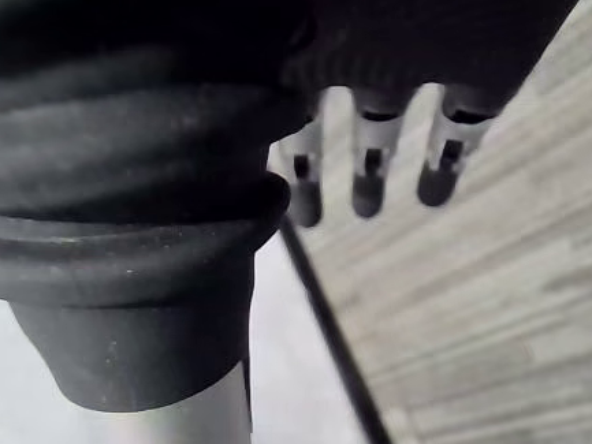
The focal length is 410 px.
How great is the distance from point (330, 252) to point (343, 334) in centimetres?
15.0

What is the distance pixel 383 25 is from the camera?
69mm

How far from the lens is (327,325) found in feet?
2.284

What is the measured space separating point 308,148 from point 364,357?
631mm

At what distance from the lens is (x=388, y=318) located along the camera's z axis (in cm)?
66.7

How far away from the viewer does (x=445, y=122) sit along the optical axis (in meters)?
0.128

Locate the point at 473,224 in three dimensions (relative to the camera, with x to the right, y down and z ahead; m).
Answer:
(0.254, 0.004, 0.572)

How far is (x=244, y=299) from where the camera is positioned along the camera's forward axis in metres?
0.068

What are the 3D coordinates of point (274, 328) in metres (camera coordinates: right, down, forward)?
(-0.033, 0.162, 0.618)

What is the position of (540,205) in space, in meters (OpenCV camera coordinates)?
(0.318, -0.022, 0.515)

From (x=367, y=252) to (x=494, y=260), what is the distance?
209 mm

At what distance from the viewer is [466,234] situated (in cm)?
57.8

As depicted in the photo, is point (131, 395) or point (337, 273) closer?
point (131, 395)

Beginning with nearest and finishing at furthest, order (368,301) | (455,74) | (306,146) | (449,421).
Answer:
(455,74) < (306,146) < (449,421) < (368,301)

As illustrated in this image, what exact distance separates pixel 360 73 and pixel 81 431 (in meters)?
0.450

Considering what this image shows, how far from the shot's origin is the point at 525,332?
1.722ft

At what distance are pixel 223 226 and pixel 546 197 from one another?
22.16 inches

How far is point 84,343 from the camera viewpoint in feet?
0.193

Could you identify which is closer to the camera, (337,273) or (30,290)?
(30,290)

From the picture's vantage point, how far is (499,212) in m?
0.548

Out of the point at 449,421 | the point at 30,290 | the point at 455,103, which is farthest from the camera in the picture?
the point at 449,421

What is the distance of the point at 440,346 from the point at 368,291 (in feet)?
0.493

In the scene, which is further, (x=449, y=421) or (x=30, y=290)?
(x=449, y=421)
